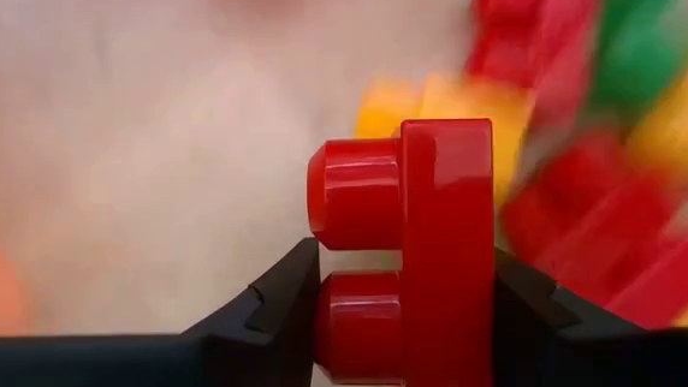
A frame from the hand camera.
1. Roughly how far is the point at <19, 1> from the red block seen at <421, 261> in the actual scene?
0.204 m.
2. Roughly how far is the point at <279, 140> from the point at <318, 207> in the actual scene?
0.090 m.
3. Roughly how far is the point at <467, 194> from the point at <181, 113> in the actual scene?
0.135 m.
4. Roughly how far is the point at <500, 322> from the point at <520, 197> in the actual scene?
0.087 m.
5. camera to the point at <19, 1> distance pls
0.168 m.
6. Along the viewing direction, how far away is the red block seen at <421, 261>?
0.079 m.
